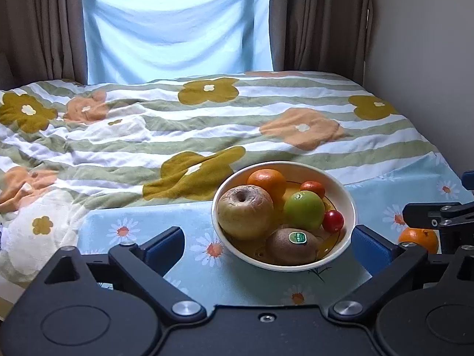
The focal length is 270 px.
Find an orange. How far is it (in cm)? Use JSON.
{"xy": [270, 180], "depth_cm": 39.2}
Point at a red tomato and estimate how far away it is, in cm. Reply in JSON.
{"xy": [333, 221], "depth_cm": 35.9}
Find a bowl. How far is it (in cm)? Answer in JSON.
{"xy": [295, 171], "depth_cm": 44.6}
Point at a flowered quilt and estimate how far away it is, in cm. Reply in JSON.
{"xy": [62, 150], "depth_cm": 82.2}
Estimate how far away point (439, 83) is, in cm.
95.7
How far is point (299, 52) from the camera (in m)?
1.49
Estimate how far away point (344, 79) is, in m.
1.40
